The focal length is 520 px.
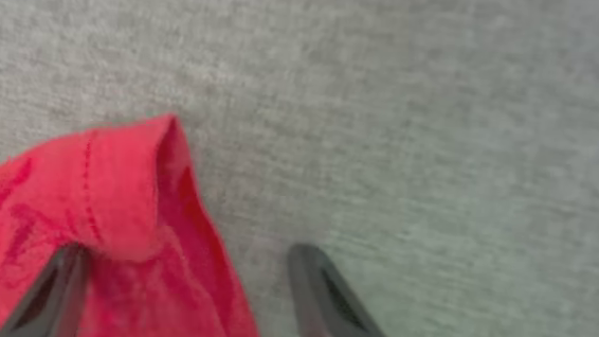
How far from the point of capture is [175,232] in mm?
98

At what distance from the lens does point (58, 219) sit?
0.09 meters

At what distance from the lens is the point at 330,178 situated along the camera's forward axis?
0.337ft

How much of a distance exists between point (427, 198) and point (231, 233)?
0.04 meters

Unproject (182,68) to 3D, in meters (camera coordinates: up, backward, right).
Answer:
(0.019, -0.101, -0.022)

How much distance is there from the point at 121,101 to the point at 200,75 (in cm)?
1.6

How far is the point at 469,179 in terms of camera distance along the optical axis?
105 mm

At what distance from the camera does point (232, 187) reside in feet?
0.33

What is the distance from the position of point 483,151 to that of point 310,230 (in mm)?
34

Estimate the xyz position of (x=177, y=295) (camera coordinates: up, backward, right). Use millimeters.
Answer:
(-25, -99, -23)

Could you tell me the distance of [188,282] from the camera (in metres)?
0.10

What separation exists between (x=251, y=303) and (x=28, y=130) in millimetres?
57

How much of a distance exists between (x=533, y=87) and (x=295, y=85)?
0.04 metres

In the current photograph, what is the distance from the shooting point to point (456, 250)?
104mm

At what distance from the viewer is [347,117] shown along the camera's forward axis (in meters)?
0.10

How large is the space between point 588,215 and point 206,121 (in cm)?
7.2

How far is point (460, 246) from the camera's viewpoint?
104mm

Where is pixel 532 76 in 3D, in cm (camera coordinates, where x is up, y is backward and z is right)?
(1.6, -10.6, 4.0)
